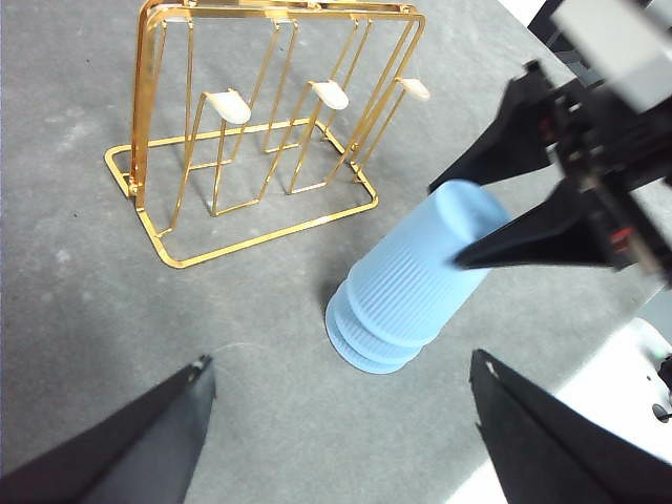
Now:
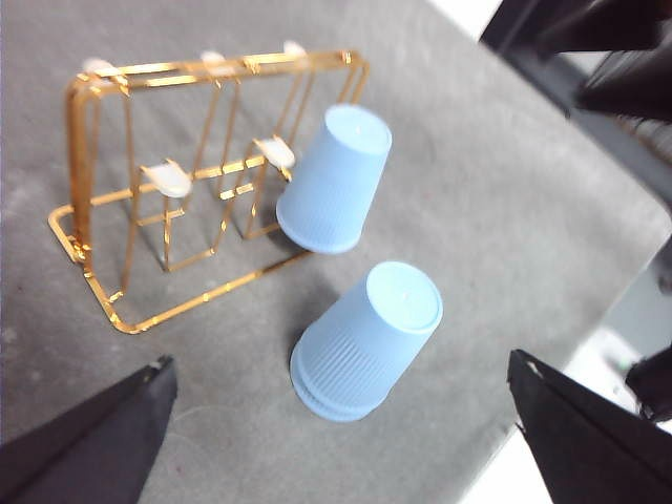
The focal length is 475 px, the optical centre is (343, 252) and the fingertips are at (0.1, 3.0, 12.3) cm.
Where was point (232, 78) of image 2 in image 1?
[291, 17]
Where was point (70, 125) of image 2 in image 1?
[139, 51]
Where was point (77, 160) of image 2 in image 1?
[141, 83]
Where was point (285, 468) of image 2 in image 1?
[316, 409]
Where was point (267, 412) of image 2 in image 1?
[301, 355]
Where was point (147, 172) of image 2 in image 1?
[210, 98]
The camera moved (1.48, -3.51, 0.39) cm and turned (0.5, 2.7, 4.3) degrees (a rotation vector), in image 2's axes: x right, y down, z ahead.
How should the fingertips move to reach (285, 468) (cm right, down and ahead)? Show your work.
Match in image 1: (316, 409)
Lens distortion: small
With the camera's turn undone = (316, 409) rotated by (-0.5, -2.7, -4.3) degrees = (305, 417)
Parallax in y = 417 - 468 = -51 px
Pixels from centre = 417 - 252 = 165 px
Depth = (focal length × move down - pixels from centre × move ahead) / parallax = (475 × (-3.51) - 165 × 0.39) / (-51) = (-1667.25 - 64.35) / (-51) = -1731.6 / (-51) = 34.0 cm
Right of the camera = (x - centre x) × depth / focal length = (285 - 343) × 34.0 / 475 = -4.2 cm
Down from the camera = (y - centre y) × depth / focal length = (468 - 252) × 34.0 / 475 = 15.5 cm
Offset = (right, down, depth) - fingertips = (-4.2, 15.5, 34.0) - (0.1, 3.0, 12.3) = (-4.3, 12.5, 21.7) cm
Is that point where the fingertips would close? no
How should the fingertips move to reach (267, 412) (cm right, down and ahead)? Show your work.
Match in image 1: (301, 355)
Lens distortion: small
With the camera's turn undone = (301, 355) rotated by (-0.5, -2.7, -4.3) degrees = (286, 364)
Parallax in y = 364 - 412 = -48 px
Pixels from centre = 364 - 252 = 112 px
Depth = (focal length × move down - pixels from centre × move ahead) / parallax = (475 × (-3.51) - 112 × 0.39) / (-48) = (-1667.25 - 43.68) / (-48) = -1710.93 / (-48) = 35.6 cm
Right of the camera = (x - centre x) × depth / focal length = (267 - 343) × 35.6 / 475 = -5.7 cm
Down from the camera = (y - centre y) × depth / focal length = (412 - 252) × 35.6 / 475 = 12.0 cm
Offset = (right, down, depth) - fingertips = (-5.7, 12.0, 35.6) - (0.1, 3.0, 12.3) = (-5.8, 9.0, 23.3) cm
Is that point where the fingertips would close? no
